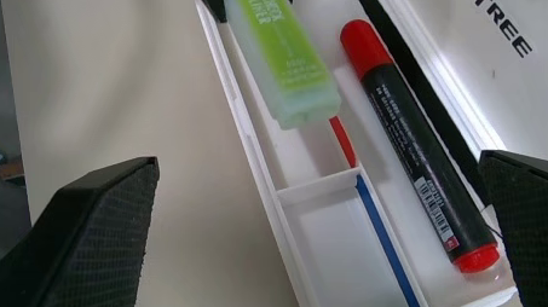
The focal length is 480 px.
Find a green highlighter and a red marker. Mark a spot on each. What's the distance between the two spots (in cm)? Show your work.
Green highlighter: at (295, 82), depth ≈ 16.3 cm
Red marker: at (460, 226), depth ≈ 17.9 cm
Difference in the image plane ≈ 8.2 cm
Depth difference = 17.9 - 16.3 = 1.6 cm
Distance = sqrt(difference in the image plane^2 + depth difference^2) = sqrt(8.2^2 + 1.6^2) = 8.4 cm
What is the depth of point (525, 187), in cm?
8.5
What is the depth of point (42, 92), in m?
0.225
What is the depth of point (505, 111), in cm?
18.4
